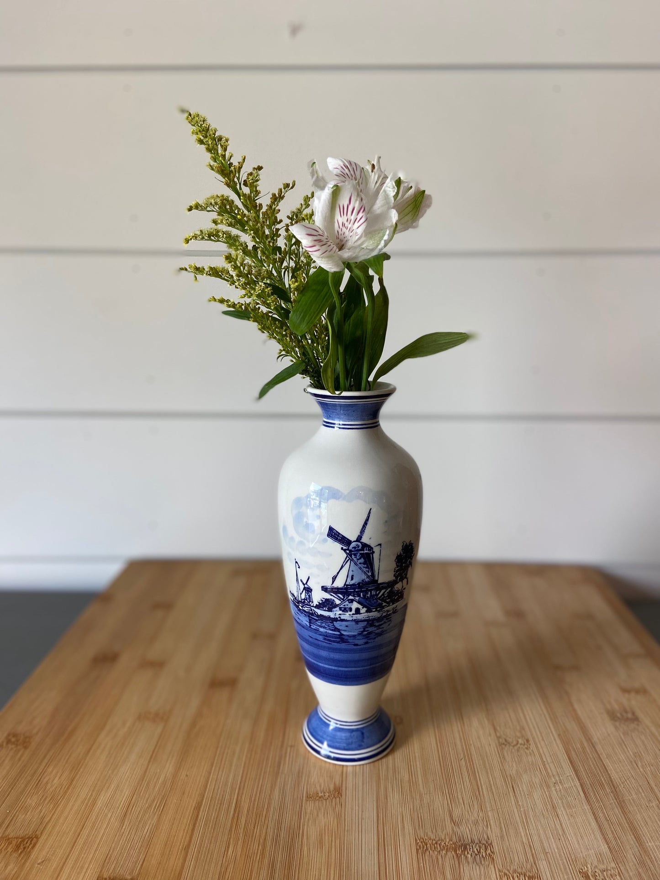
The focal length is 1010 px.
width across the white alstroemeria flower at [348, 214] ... 2 inches
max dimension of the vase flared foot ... 2 inches
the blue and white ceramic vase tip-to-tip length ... 7 inches
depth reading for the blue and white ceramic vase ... 19 inches
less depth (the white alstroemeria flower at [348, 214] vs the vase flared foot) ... the white alstroemeria flower
